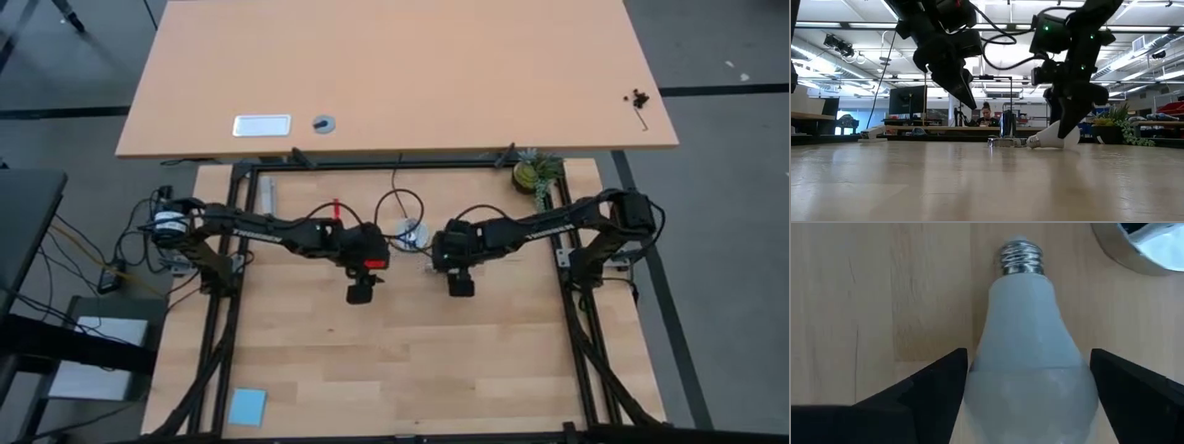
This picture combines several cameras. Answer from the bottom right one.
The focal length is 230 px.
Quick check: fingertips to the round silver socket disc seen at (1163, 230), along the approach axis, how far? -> 0.035 m ahead.
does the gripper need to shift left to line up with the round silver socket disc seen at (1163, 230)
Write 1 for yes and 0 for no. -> 0
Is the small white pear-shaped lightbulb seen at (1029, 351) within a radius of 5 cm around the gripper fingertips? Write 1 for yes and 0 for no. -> 1
